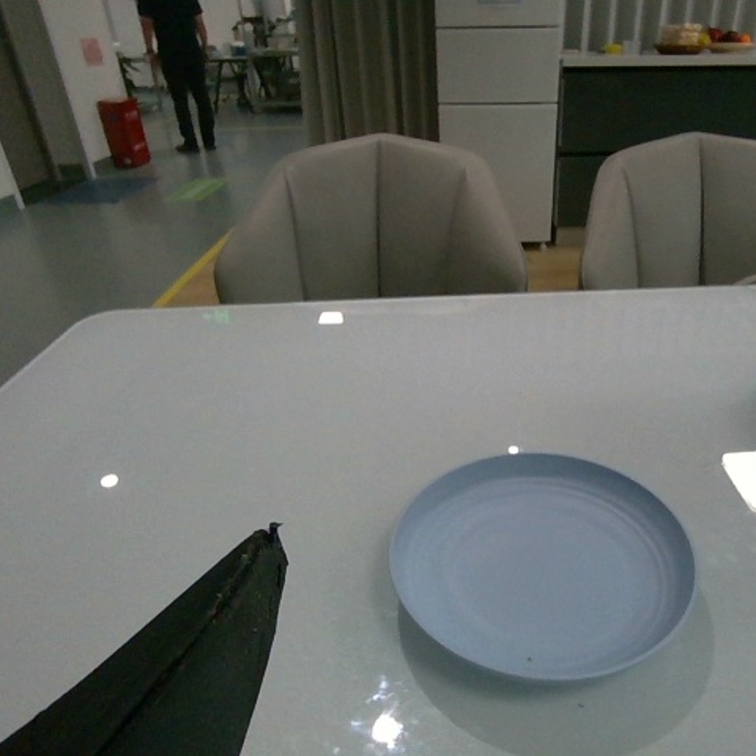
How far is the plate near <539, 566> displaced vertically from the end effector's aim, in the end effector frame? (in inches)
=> down: 9.8
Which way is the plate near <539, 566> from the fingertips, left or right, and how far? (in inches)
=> right: 1.6
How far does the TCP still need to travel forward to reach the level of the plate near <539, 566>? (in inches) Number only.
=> 9.1
